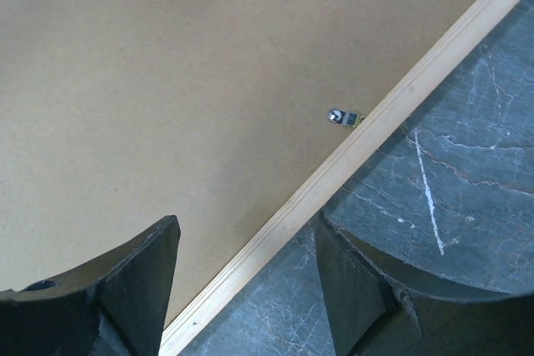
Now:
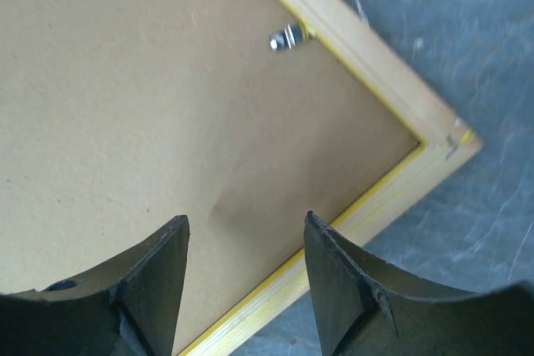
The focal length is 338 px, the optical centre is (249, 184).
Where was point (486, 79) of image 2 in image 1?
[525, 260]
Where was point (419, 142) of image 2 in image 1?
hidden
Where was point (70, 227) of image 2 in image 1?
hidden
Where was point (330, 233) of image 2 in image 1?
on the gripper
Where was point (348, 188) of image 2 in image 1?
hidden
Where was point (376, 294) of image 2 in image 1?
on the gripper
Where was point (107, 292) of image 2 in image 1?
on the gripper
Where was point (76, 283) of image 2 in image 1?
on the gripper
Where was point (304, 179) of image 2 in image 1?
hidden
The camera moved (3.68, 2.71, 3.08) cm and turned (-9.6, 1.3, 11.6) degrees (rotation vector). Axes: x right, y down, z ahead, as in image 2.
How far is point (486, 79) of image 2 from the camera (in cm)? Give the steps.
Same point in image 1: (525, 260)
Lens distortion: small
With the camera's turn undone = (525, 260) rotated by (9.6, -1.3, -11.6) degrees = (514, 147)
Disparity in y = 147 − 79 = 68 px
Pixels from centre = 147 − 184 = -37 px
Depth = (focal length × move down − pixels from centre × move ahead) / disparity = (338 × 2.71 − (-37) × 3.08) / 68 = (915.98 − (-113.96)) / 68 = 1029.94 / 68 = 15.1 cm
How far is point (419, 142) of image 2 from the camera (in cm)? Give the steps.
Same point in image 1: hidden, so can't triangulate
Depth by eye ≈ 15.3 cm
